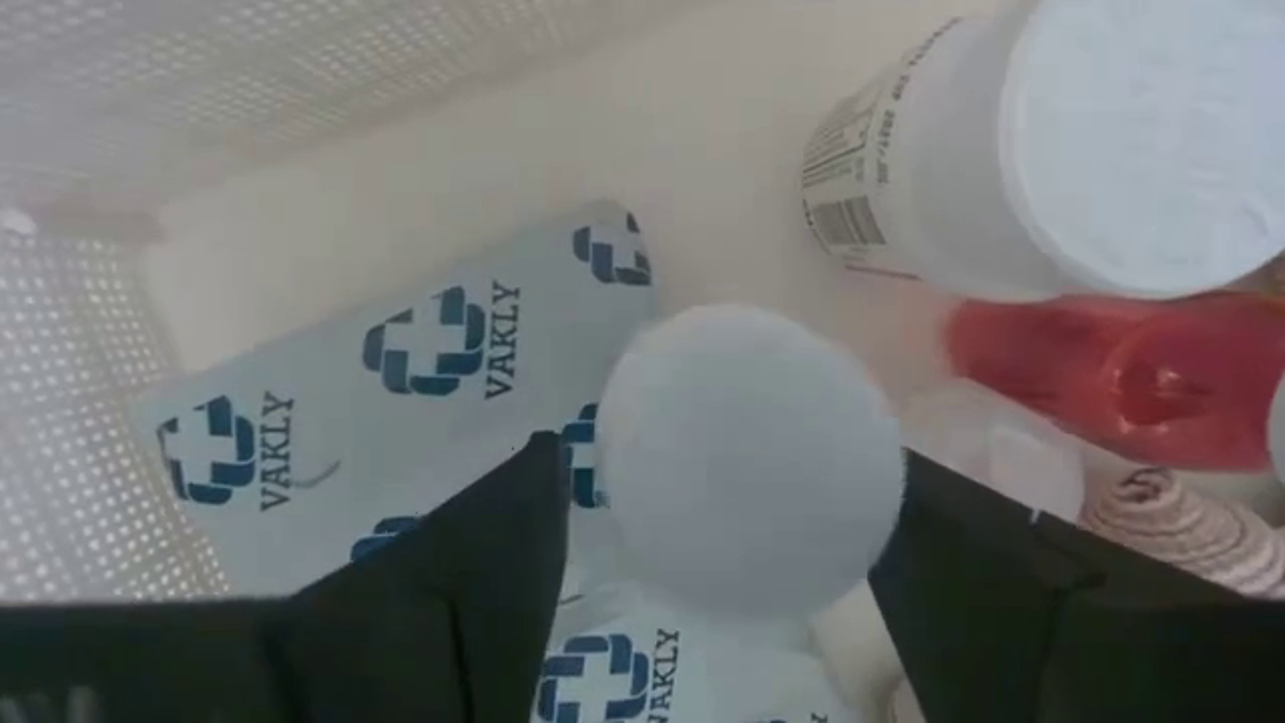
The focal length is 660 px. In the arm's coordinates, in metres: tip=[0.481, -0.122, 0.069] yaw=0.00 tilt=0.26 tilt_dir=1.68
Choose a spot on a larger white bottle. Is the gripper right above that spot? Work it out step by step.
Larger white bottle: pixel (1087, 139)
Spot straight below the gripper: (704, 470)
Error right in the picture ≈ 0.043 m
Error up in the picture ≈ 0.048 m
Picture right, in the arm's axes = (cos(yaw), sin(yaw)) = (cos(0.00), sin(0.00)) = (1.000, 0.000)
Picture up, in the arm's axes = (-sin(yaw), cos(yaw)) = (0.000, 1.000)
Move = error right * picture right + error up * picture up = 0.043 * (1.000, 0.000) + 0.048 * (0.000, 1.000) = (0.043, 0.048) m
Target = tip + move = (0.481, -0.122) + (0.043, 0.048) = (0.524, -0.074) m
Distance to move = sqrt(0.043^2 + 0.048^2) = 0.064 m
Lined up (within 0.02 m)? 0.064 >= 0.02, so no
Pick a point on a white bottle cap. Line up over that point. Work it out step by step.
White bottle cap: pixel (663, 472)
Spot straight below the gripper: (704, 470)
Error right in the picture ≈ -0.007 m
Error up in the picture ≈ 0.009 m
Picture right, in the arm's axes = (cos(yaw), sin(yaw)) = (cos(0.00), sin(0.00)) = (1.000, 0.000)
Picture up, in the arm's axes = (-sin(yaw), cos(yaw)) = (0.000, 1.000)
Move = error right * picture right + error up * picture up = -0.007 * (1.000, 0.000) + 0.009 * (0.000, 1.000) = (-0.007, 0.009) m
Target = tip + move = (0.481, -0.122) + (-0.007, 0.009) = (0.474, -0.113) m
Distance to move = sqrt((-0.007)^2 + 0.009^2) = 0.011 m
Lined up before moving (within 0.02 m)? 0.011 < 0.02, so yes
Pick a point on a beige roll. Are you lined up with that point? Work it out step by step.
Beige roll: pixel (1185, 527)
Spot straight below the gripper: (704, 470)
Error right in the picture ≈ 0.115 m
Error up in the picture ≈ -0.024 m
Picture right, in the arm's axes = (cos(yaw), sin(yaw)) = (cos(0.00), sin(0.00)) = (1.000, 0.000)
Picture up, in the arm's axes = (-sin(yaw), cos(yaw)) = (0.000, 1.000)
Move = error right * picture right + error up * picture up = 0.115 * (1.000, 0.000) + (-0.024) * (0.000, 1.000) = (0.115, -0.024) m
Target = tip + move = (0.481, -0.122) + (0.115, -0.024) = (0.596, -0.146) m
Distance to move = sqrt(0.115^2 + (-0.024)^2) = 0.117 m
Lined up (within 0.02 m)? 0.117 >= 0.02, so no
